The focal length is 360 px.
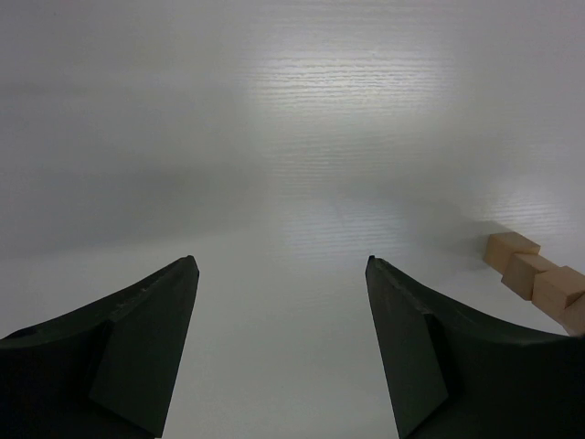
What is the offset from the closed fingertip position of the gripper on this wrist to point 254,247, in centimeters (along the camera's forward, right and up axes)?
(13.5, -2.6, -0.3)

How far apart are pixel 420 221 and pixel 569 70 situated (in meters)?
0.166

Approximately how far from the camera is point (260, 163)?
0.849ft

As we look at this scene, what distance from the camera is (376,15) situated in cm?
23.6

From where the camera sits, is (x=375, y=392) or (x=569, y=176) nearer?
(x=569, y=176)

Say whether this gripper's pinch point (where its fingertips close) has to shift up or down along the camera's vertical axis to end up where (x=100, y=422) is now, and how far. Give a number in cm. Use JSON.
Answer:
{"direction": "down", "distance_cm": 2.6}

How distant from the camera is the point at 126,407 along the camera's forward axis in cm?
8.9

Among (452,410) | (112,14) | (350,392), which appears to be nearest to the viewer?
(452,410)

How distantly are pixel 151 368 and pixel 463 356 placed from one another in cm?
8.4

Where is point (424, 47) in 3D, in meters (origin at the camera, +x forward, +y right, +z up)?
(0.252, 0.091, 0.122)

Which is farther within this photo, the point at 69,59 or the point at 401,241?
the point at 401,241

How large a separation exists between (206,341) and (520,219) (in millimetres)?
310

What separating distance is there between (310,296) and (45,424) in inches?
10.23

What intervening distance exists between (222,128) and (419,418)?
0.681ft

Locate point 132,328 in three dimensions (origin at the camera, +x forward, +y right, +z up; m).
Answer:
(0.092, -0.042, -0.028)

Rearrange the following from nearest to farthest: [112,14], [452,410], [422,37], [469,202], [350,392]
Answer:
[452,410] → [112,14] → [422,37] → [469,202] → [350,392]

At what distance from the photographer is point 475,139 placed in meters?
0.291

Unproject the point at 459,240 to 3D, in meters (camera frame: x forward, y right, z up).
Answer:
(0.329, 0.150, -0.019)

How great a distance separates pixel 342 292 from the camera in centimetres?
32.2

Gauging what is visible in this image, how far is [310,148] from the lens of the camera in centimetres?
26.3

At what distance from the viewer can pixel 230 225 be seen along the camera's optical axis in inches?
10.74

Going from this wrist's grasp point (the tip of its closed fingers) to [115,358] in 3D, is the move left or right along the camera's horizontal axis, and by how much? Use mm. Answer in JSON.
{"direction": "left", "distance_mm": 36}

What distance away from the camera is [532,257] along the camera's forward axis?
0.307 meters

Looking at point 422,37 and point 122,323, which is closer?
point 122,323

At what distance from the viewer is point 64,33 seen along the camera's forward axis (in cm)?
20.3

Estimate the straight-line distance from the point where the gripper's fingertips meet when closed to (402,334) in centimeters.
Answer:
6.3
